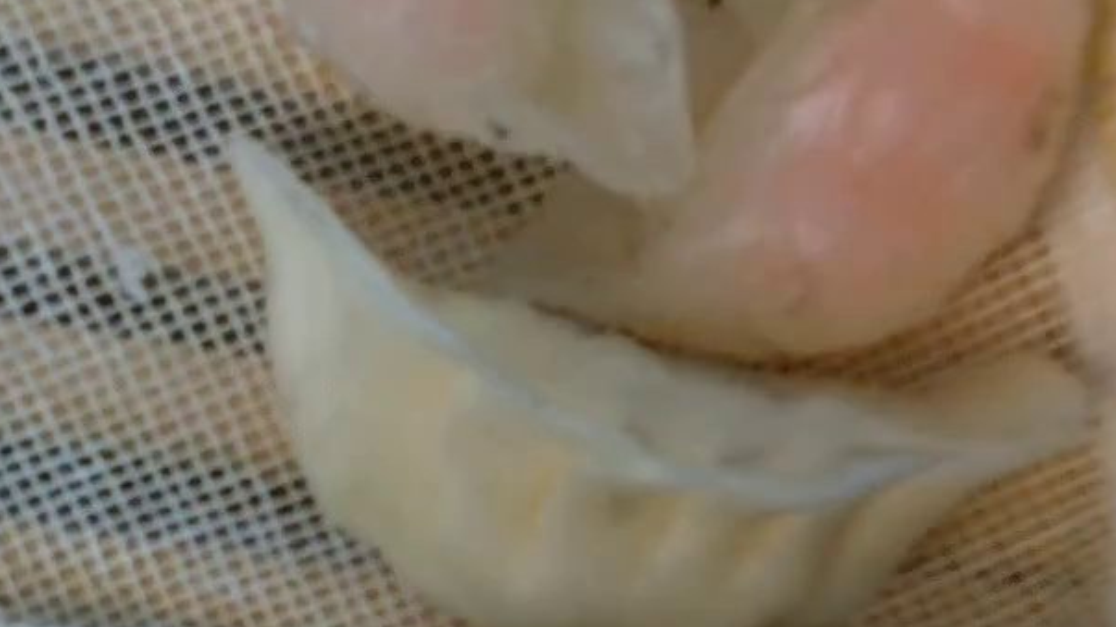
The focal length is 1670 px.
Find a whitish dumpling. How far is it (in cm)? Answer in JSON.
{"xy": [482, 2], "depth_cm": 10.8}
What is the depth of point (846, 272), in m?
0.113
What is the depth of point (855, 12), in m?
0.111
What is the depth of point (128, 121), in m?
0.118
